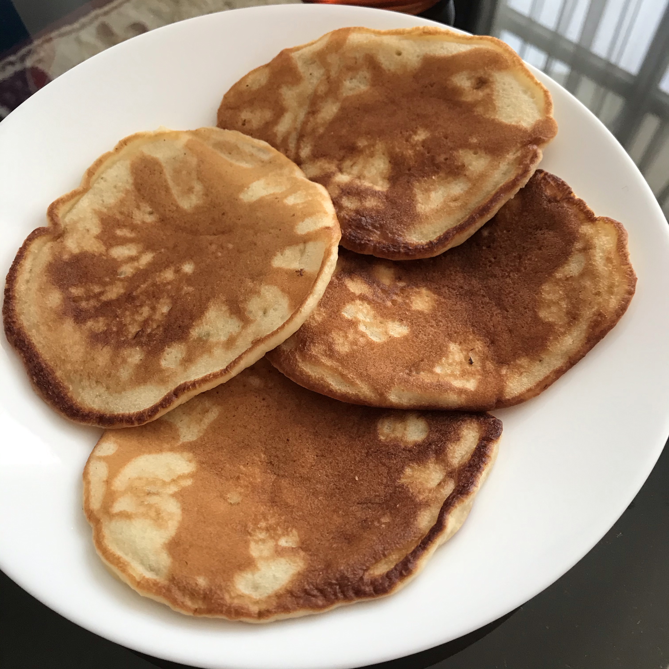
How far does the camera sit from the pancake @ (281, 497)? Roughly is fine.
About 11 inches

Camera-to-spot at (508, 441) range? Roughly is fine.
About 12 inches

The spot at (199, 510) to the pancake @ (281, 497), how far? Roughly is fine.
About 1 inch

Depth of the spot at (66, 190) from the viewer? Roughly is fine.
About 13 inches

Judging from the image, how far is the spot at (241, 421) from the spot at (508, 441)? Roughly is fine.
About 3 inches

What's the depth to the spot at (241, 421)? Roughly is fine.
About 12 inches

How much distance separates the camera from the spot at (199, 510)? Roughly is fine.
About 11 inches

